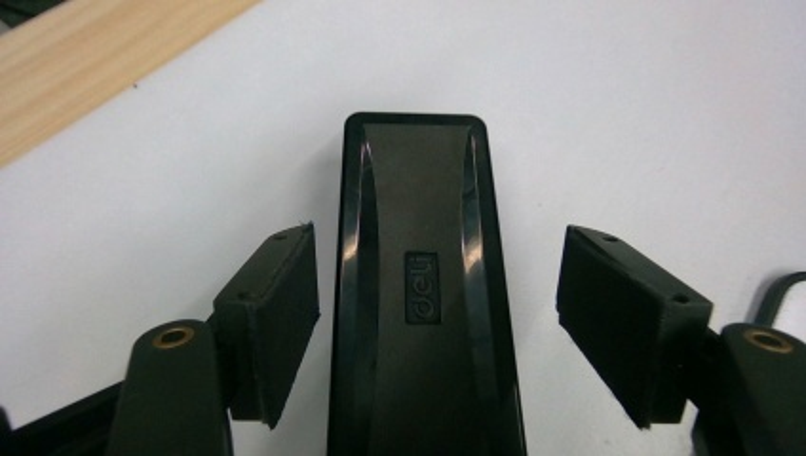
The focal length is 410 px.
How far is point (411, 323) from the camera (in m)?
0.099
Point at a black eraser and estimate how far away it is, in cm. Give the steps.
Location: (419, 285)
Edges: (337, 285), (504, 285)
Size in the image = 504 - 337 = 167 px
Physical size: about 4.2 cm
Distance from the camera = focal length * physical size / size in the image = 410 * 4.2 / 167 = 10.3 cm
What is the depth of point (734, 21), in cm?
21.8
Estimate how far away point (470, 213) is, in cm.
11.6
